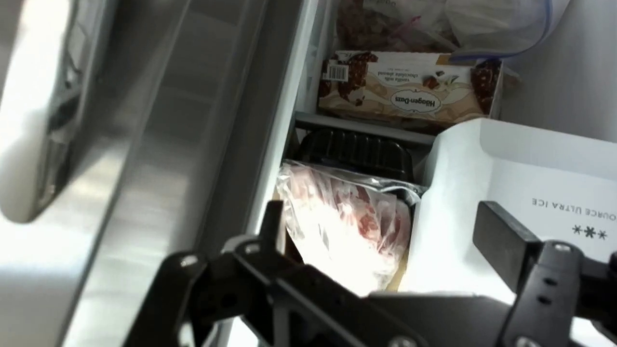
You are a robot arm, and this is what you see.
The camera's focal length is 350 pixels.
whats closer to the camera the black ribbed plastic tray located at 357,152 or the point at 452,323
the point at 452,323

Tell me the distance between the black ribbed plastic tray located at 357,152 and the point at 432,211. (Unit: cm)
9.7 centimeters

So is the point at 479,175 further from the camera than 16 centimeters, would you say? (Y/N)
Y

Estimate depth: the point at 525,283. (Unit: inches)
3.6 inches

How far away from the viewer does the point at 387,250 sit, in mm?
377 millimeters

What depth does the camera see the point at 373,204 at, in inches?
14.5 inches

